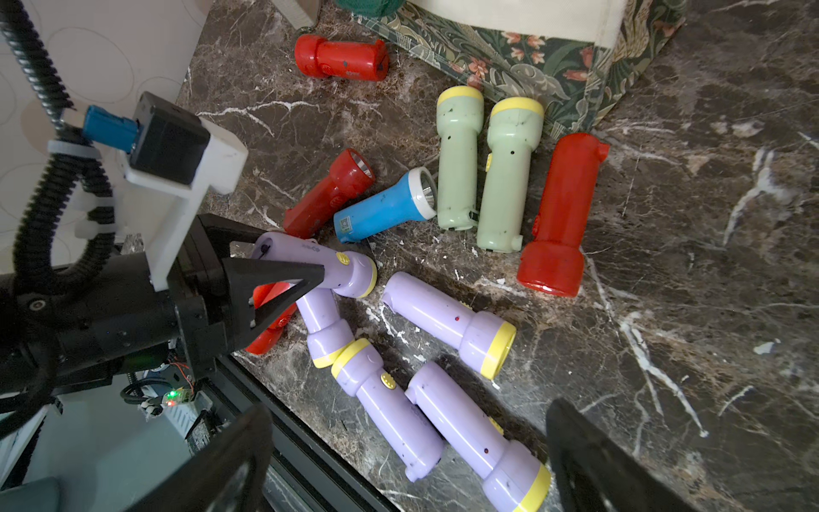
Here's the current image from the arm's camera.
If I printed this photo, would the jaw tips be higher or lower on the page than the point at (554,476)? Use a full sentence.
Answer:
The jaw tips are higher in the photo.
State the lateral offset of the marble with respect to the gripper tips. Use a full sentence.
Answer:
The arm's lateral step to align the jaws with the marble is 199 mm right.
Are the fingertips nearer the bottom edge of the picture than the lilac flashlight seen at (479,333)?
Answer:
Yes.
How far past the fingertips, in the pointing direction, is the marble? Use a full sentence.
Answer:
The approach-axis offset between the TCP and the marble is 97 mm.
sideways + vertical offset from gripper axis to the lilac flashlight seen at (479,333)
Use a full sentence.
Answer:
In the end effector's frame, pointing the fingers straight at the lilac flashlight seen at (479,333) calls for a shift of 55 mm right and 66 mm down.
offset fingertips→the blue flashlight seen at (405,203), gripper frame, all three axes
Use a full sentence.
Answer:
Measured from the fingertips in the gripper frame, the blue flashlight seen at (405,203) lies 5 mm left, 7 mm up and 200 mm forward.
